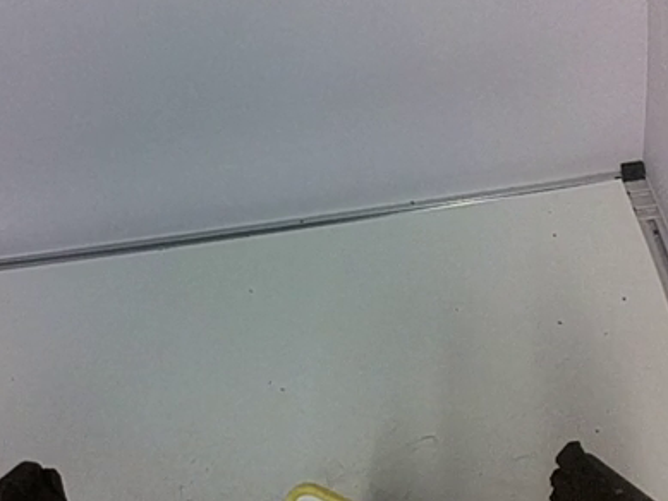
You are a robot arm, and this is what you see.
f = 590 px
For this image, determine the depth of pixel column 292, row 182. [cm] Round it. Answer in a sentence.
Seen from the camera, pixel column 292, row 182 lies at a depth of 77 cm.

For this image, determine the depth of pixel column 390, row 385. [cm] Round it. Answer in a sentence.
Seen from the camera, pixel column 390, row 385 lies at a depth of 57 cm.

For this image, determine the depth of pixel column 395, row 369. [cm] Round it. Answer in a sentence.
Seen from the camera, pixel column 395, row 369 lies at a depth of 58 cm.

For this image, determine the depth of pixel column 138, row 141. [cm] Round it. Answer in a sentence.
Seen from the camera, pixel column 138, row 141 lies at a depth of 75 cm.

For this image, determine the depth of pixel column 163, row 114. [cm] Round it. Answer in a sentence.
Seen from the camera, pixel column 163, row 114 lies at a depth of 71 cm.

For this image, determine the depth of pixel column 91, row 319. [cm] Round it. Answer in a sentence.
Seen from the camera, pixel column 91, row 319 lies at a depth of 76 cm.

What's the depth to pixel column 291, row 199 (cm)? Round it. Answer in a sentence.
From the viewpoint of this photo, pixel column 291, row 199 is 79 cm away.

